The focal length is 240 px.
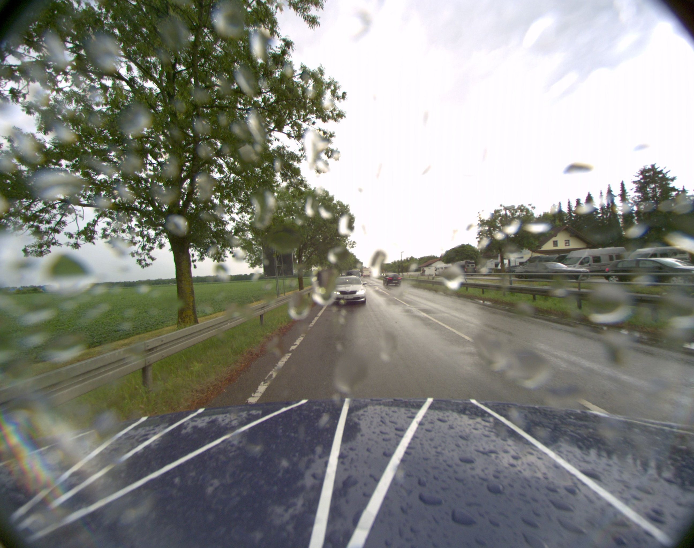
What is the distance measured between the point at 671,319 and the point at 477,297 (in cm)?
708

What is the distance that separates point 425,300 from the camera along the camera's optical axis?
45.5 feet

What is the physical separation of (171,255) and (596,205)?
69901mm

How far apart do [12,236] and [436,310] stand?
41.6ft

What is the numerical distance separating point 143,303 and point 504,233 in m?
50.9

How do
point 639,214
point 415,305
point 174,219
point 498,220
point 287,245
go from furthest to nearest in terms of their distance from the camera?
point 639,214 > point 498,220 > point 287,245 > point 415,305 > point 174,219

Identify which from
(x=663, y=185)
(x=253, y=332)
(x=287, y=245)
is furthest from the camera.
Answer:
(x=663, y=185)

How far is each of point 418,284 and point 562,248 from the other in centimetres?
3672

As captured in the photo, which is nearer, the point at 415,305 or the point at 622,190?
the point at 415,305

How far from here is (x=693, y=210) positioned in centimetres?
3831

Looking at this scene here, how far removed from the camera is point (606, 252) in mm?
23829

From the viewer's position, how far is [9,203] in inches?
187

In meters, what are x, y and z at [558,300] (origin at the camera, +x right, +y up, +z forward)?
(7.39, -0.84, 8.58)

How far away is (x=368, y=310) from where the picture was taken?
10.7 meters

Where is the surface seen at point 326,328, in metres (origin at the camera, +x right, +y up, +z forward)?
(-0.66, -1.58, 7.45)

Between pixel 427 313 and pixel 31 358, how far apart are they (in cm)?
1553

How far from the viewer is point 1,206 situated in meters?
4.73

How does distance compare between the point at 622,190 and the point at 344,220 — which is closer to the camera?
the point at 344,220

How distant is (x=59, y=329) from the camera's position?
1550 centimetres

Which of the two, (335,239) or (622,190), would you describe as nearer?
(335,239)

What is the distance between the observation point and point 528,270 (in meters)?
20.4

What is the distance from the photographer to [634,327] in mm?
6190

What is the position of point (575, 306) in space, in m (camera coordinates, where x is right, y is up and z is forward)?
(8.41, -1.10, 9.02)
